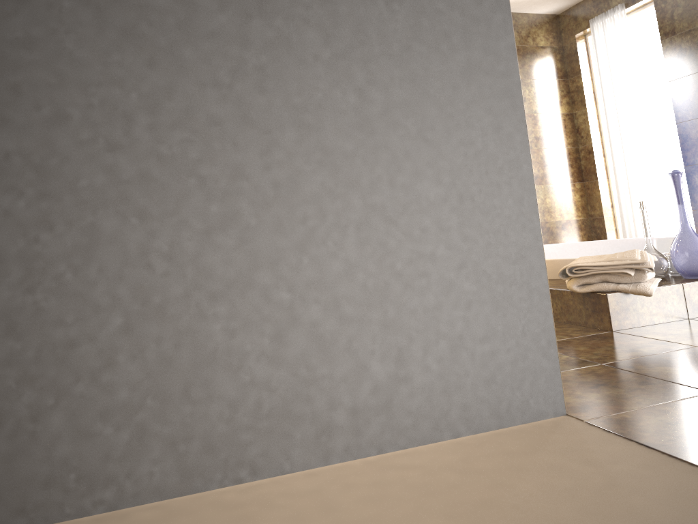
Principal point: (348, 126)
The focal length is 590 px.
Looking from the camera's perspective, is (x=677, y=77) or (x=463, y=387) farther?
(x=677, y=77)

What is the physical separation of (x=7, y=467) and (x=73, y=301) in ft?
0.81

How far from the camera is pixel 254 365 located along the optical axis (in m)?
1.02

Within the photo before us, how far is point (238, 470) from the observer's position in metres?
0.98

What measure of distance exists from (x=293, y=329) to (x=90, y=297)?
35 centimetres

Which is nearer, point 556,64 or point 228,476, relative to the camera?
point 228,476

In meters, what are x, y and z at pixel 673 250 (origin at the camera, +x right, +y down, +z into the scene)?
(1.23, 0.47, 2.24)

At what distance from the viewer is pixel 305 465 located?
102 centimetres

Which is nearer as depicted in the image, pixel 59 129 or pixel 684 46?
pixel 59 129

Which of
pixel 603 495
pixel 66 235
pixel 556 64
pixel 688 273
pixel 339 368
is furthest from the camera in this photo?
pixel 556 64

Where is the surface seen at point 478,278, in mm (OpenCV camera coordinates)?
(262, 305, 1188)

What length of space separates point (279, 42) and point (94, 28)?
0.33 m

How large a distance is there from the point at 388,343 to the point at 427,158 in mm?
366

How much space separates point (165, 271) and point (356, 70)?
20.6 inches

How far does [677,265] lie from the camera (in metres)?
2.22

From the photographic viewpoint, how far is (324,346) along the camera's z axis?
107 centimetres

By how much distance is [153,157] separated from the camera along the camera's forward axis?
3.41 feet

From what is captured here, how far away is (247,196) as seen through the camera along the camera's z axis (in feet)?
3.54

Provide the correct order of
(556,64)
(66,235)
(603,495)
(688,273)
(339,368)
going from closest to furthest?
(603,495) → (66,235) → (339,368) → (688,273) → (556,64)

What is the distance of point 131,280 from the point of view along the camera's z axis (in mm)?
989

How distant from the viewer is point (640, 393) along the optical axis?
1283 mm

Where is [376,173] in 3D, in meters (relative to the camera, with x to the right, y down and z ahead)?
(0.05, 0.09, 1.16)

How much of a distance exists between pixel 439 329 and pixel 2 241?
78cm
